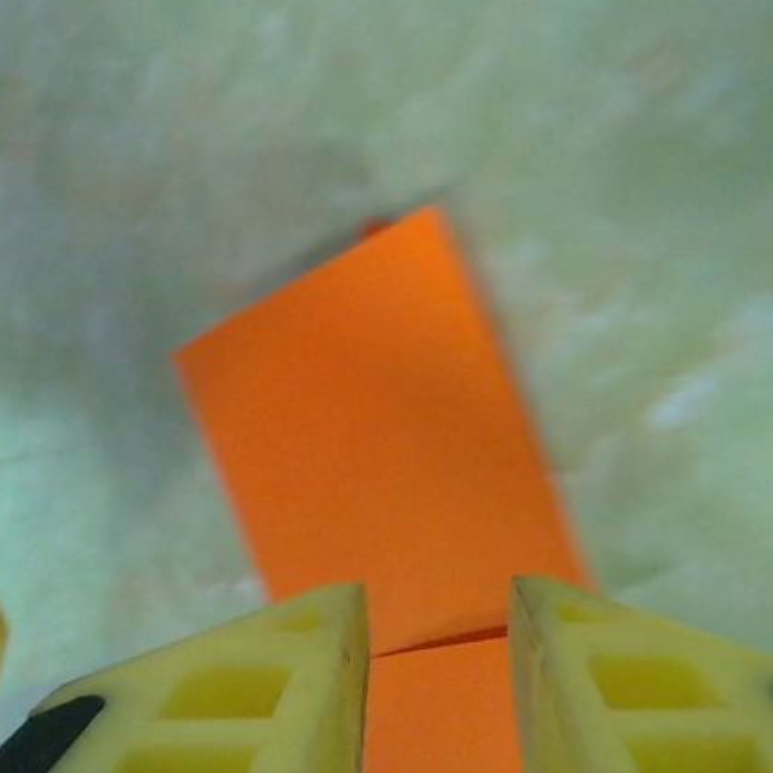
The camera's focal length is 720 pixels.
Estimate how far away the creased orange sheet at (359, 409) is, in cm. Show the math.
Physical size ≈ 10.3 cm
Edges: (304, 276), (452, 635)
Apparent size = √((452 − 304)² + (635 − 276)²) = 388 px
Distance from the camera = focal length × physical size / apparent size = 720 × 10.3 / 388 = 19.1 cm
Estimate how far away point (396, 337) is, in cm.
18.4
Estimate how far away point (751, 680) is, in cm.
6.5
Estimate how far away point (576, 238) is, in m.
0.154
